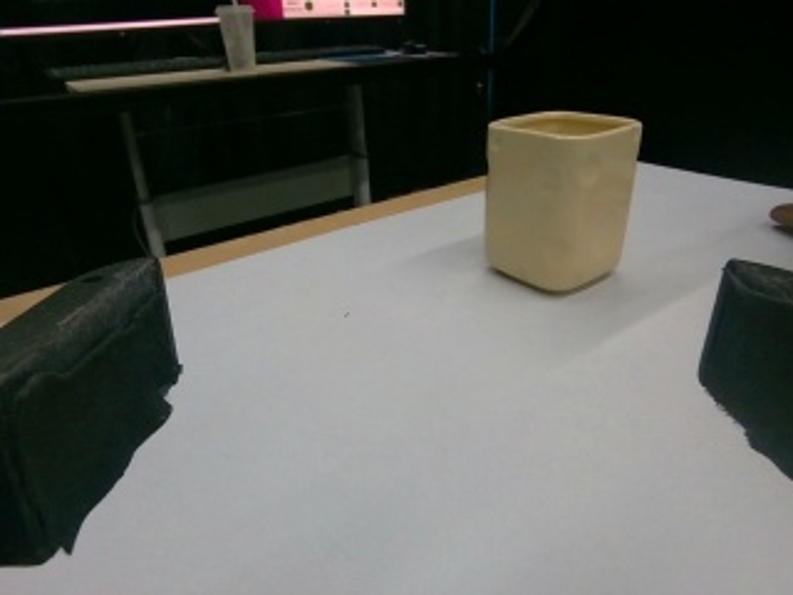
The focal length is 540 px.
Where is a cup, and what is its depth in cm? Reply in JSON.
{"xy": [563, 154], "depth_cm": 32.9}
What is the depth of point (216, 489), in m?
0.234
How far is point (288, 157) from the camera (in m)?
2.220
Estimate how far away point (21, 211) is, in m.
1.464
